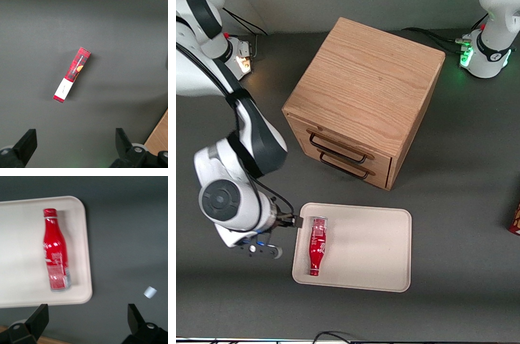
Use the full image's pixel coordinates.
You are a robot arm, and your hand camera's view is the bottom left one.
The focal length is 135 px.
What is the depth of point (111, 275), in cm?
35.3
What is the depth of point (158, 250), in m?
0.34
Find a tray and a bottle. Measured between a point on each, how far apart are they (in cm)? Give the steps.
Tray: pixel (13, 246), depth ≈ 33.7 cm
Bottle: pixel (55, 256), depth ≈ 29.4 cm
Offset across the image ≈ 12.2 cm
Depth offset = 33.7 - 29.4 = 4.3 cm
Distance = √(offset across the image² + depth offset²) = √(12.2² + 4.3²) = 12.9 cm
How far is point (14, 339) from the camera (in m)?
0.08
